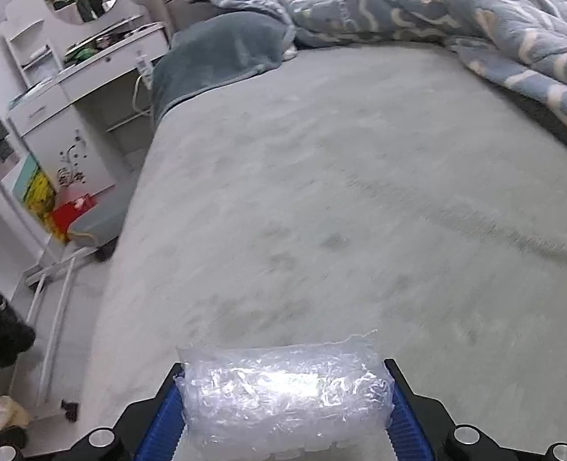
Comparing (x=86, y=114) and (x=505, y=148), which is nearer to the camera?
(x=505, y=148)

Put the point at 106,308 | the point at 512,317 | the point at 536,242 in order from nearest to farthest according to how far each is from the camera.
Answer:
1. the point at 512,317
2. the point at 536,242
3. the point at 106,308

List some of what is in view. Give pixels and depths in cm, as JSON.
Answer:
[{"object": "bubble-wrap roll", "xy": [285, 402], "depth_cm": 9.3}]

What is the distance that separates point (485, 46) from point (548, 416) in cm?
56.3

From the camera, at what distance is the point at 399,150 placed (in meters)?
0.333

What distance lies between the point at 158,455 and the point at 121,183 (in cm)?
168.0

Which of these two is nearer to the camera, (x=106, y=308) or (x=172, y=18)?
(x=106, y=308)

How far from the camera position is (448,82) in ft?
1.527

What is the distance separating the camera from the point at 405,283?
0.675ft

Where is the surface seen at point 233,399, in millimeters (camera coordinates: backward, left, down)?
(-92, 14, 48)

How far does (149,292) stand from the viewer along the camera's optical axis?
0.276 metres

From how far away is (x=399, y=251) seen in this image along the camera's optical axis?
22.8 centimetres

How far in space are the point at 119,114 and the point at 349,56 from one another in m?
1.301

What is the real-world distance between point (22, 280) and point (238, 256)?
1330 mm

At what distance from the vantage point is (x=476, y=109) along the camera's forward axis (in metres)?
0.375

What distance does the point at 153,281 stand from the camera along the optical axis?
28.5cm

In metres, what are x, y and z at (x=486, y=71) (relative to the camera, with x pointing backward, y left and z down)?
(-0.429, -0.295, -0.245)

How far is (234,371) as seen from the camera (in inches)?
3.91
